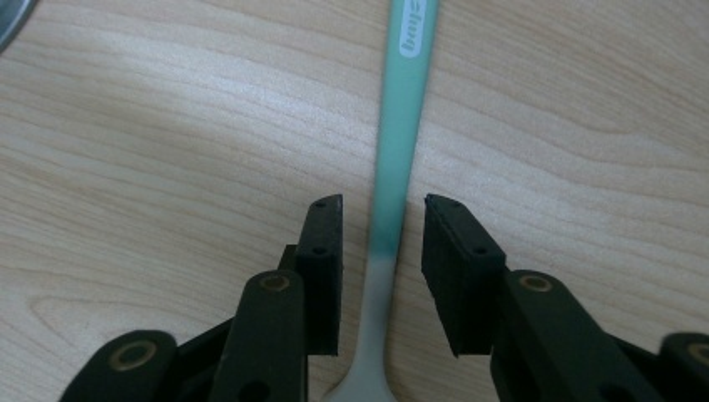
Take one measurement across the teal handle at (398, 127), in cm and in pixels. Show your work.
Actual size ≈ 1.2 cm
Edges: (380, 125), (417, 129)
Size in the image = √((417 - 380)² + (129 - 125)²) = 37 px
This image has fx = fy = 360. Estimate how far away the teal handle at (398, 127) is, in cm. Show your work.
Depth = focal length × actual size / size in the image = 360 × 1.2 / 37 = 11.7 cm
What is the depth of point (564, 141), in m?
0.122
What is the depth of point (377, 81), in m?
0.122
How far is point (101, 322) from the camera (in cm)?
12.8
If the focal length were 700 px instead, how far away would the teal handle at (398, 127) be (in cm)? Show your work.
Depth = focal length × actual size / size in the image = 700 × 1.2 / 37 = 22.7 cm
